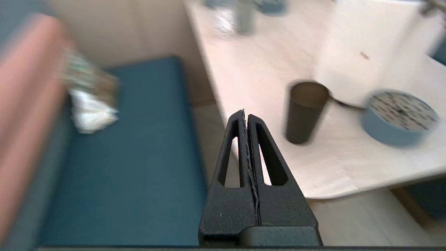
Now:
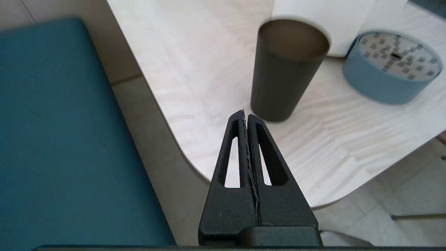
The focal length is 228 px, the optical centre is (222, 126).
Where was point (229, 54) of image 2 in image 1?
[277, 97]
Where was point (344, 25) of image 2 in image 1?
[360, 86]
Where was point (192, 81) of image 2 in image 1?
[249, 112]
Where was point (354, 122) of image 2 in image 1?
[358, 154]
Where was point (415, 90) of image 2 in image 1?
[412, 138]
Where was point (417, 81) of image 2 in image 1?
[413, 132]
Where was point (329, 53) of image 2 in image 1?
[351, 104]
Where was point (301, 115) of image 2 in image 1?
[318, 144]
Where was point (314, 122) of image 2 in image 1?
[327, 149]
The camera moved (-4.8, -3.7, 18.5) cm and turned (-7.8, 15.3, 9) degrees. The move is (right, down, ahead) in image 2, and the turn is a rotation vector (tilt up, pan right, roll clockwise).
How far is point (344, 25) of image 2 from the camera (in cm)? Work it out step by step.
Same point in image 1: (360, 86)
Lens distortion: small
Corrected for the turn = (360, 86) rotated by (7.8, -15.3, -9) degrees = (281, 44)
Shift in x = 281 - 344 = -63 px
Pixels from centre = 281 - 222 = 59 px
Depth = (focal length * move right - pixels from centre * move ahead) / shift = (228 * (-4.8) - 59 * 18.5) / (-63) = (-1094.4 - 1091.5) / (-63) = -2185.9 / (-63) = 34.7 cm
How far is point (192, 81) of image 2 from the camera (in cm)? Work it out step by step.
Same point in image 1: (249, 112)
Lens distortion: small
Corrected for the turn = (249, 112) rotated by (7.8, -15.3, -9) degrees = (183, 81)
Shift in x = 183 - 192 = -9 px, too small to triangulate
Depth ~ 37.0 cm
